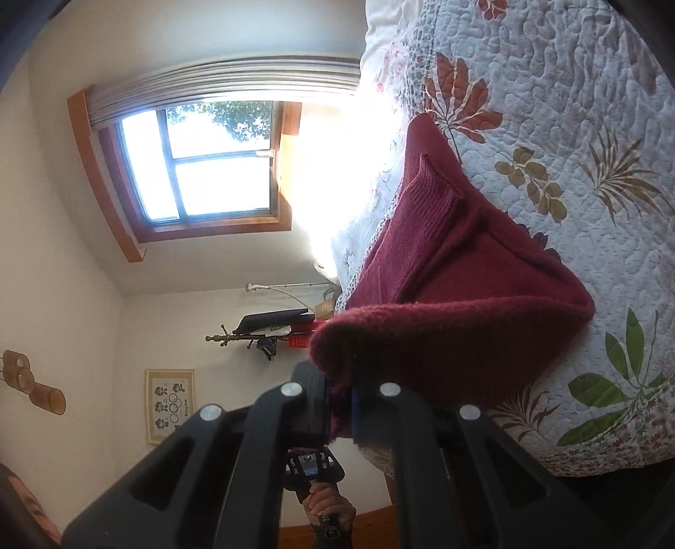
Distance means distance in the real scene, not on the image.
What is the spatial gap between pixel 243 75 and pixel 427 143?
1607mm

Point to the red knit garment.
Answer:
[464,296]

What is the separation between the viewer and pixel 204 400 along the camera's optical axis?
225.3 centimetres

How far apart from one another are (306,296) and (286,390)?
10.520 ft

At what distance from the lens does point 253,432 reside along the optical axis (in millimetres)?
60

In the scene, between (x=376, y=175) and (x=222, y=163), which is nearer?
(x=376, y=175)

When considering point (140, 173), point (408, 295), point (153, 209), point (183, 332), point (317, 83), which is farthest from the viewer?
point (183, 332)

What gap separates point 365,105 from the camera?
0.986 meters

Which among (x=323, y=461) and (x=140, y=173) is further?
(x=140, y=173)

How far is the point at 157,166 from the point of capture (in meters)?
1.775

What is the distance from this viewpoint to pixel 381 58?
0.692 metres

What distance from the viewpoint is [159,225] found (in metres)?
2.248

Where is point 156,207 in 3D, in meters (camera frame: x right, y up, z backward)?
(-1.904, 0.716, -2.135)

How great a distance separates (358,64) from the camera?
50.17 inches

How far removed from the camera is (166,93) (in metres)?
1.111

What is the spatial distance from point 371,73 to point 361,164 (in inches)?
17.82

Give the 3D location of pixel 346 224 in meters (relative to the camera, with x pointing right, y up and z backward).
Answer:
(0.040, 0.301, -1.470)

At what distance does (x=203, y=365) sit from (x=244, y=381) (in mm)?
517
